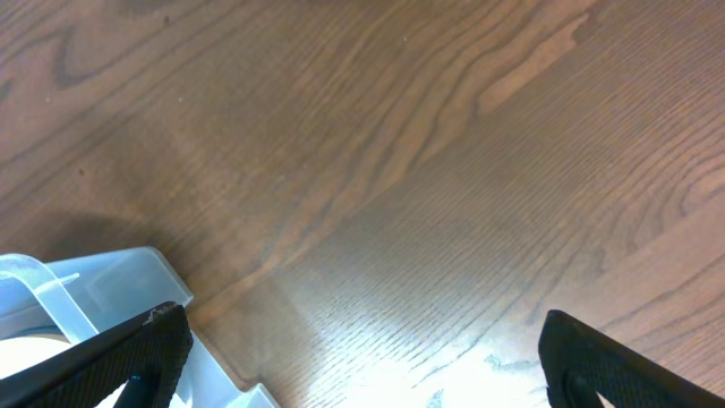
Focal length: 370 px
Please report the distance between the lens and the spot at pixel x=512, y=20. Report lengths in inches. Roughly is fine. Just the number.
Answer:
12
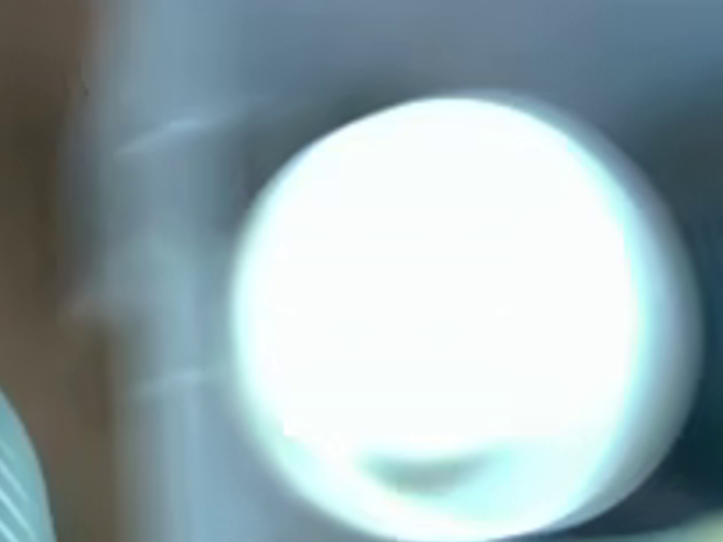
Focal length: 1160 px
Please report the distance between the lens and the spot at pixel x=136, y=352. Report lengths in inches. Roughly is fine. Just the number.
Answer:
14
